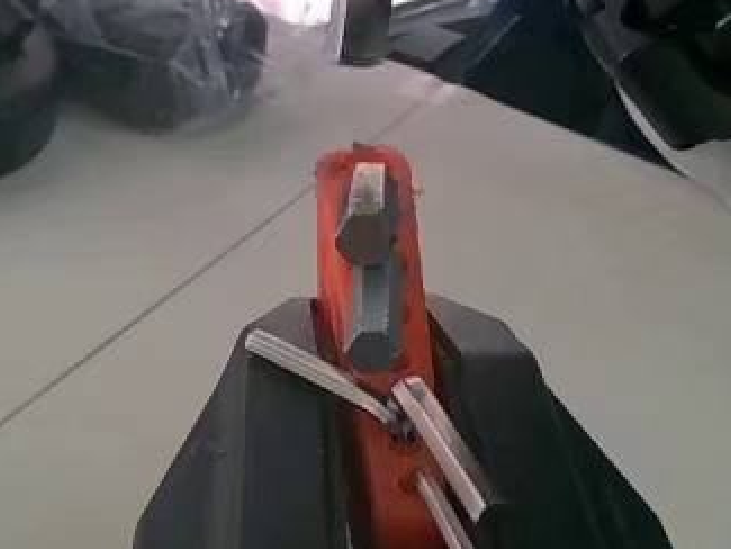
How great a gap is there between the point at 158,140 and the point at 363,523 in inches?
19.54

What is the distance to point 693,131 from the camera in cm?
13.1

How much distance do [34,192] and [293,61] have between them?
253 mm

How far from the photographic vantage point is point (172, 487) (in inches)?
2.63

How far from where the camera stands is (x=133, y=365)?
14.55 inches

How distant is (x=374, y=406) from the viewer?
73 mm

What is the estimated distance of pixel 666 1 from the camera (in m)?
0.119

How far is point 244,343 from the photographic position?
3.21 inches

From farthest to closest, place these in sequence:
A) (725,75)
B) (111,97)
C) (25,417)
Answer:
(111,97) > (25,417) > (725,75)

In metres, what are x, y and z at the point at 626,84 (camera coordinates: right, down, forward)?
(0.036, -0.027, 0.128)

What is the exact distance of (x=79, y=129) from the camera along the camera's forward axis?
52.6 centimetres

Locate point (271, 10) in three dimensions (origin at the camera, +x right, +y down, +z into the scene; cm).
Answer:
(-6.8, -18.7, 62.3)

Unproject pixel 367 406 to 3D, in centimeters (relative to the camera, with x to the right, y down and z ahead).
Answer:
(0.0, 1.1, 7.4)

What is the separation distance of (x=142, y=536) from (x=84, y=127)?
500mm

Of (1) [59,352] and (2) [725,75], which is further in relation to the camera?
(1) [59,352]

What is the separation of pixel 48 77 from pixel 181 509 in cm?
46.8

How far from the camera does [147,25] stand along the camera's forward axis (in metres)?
0.506

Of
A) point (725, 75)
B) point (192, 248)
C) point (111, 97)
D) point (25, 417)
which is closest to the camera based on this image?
point (725, 75)

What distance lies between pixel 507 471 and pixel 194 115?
1.620ft

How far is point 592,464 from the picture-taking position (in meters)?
0.069

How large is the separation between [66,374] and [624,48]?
0.949 ft

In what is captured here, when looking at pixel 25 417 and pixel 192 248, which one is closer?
pixel 25 417
